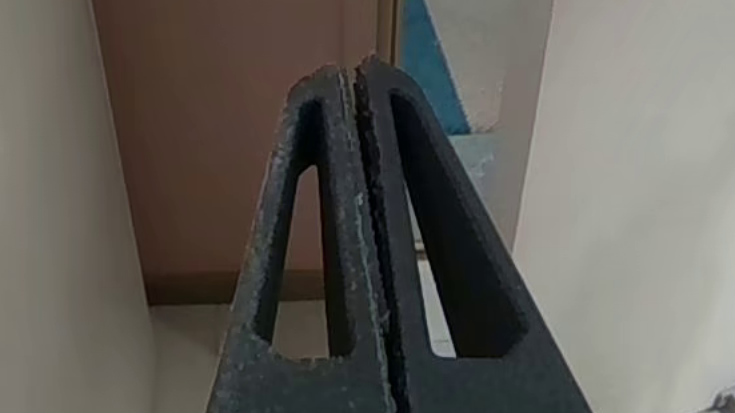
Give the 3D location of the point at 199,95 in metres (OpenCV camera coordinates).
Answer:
(-0.189, -0.124, 0.944)

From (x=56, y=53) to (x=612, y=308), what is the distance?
51.2 cm

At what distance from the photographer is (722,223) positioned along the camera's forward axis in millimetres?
776

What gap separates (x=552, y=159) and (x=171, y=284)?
623 millimetres

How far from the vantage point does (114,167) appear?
0.812m

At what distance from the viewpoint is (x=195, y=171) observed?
100.9 cm

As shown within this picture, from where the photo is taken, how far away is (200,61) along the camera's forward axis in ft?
3.008

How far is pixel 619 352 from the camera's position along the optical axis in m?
0.835

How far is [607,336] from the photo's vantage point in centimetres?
80.8

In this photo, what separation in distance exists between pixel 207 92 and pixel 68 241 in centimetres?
35.1

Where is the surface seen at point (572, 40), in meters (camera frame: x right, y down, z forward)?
(0.134, -0.111, 0.587)

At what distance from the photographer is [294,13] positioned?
0.900 metres

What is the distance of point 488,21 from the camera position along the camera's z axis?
172.8 cm

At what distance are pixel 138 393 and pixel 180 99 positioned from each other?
317mm

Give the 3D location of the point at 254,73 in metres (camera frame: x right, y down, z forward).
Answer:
(-0.127, -0.146, 0.940)

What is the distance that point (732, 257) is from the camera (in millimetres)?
818

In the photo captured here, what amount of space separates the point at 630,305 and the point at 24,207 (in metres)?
0.523

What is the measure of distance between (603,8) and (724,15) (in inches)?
4.12
